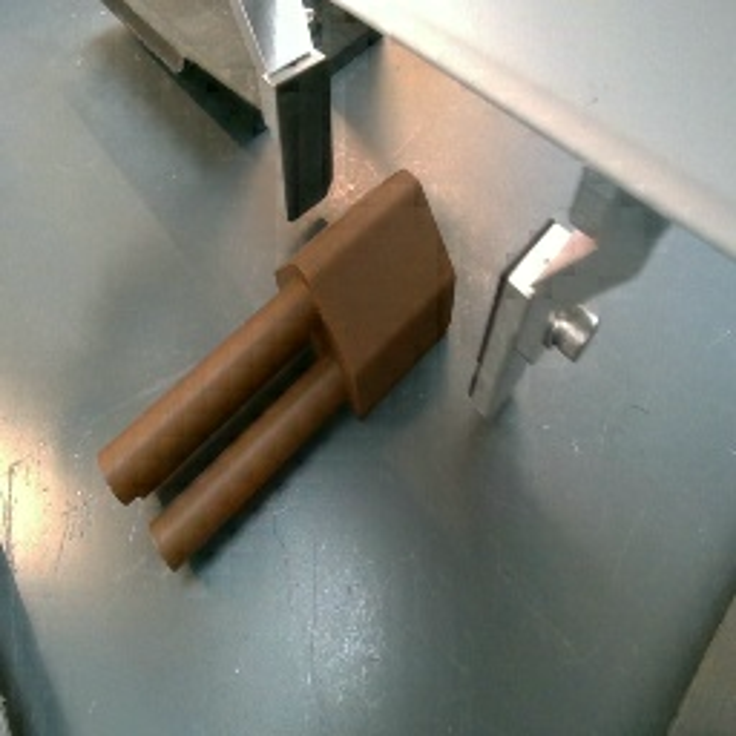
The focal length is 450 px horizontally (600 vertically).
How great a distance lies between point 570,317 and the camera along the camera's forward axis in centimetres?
10.3

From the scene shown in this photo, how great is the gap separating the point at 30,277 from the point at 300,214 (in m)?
0.109

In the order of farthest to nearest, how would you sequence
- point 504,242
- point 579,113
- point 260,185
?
1. point 260,185
2. point 504,242
3. point 579,113

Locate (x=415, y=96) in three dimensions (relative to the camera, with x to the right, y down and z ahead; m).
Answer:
(0.026, -0.094, 0.205)

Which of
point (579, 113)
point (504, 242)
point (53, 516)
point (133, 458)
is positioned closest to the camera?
point (579, 113)

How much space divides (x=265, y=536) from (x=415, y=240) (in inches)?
3.00

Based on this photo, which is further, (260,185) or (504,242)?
(260,185)

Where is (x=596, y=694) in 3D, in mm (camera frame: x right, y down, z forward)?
(57, 58, 107)

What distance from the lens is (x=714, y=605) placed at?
113mm

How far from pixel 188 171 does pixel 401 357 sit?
122mm

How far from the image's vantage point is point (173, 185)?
0.191 meters

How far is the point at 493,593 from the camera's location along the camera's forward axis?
11.8 centimetres

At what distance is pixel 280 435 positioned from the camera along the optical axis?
0.125 metres

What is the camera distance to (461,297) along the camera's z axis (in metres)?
0.157

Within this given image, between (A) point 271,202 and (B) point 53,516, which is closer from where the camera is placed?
(B) point 53,516

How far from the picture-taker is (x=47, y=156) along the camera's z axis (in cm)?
20.6

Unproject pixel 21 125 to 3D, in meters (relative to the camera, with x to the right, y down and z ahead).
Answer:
(-0.164, -0.090, 0.217)

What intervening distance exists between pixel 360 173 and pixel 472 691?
0.145 m

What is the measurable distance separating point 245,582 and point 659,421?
0.412 ft

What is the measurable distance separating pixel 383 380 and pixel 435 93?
0.123m

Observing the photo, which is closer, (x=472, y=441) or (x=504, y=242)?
(x=472, y=441)

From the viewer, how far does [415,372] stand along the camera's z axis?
0.480 feet

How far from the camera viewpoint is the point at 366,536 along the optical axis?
0.413 feet
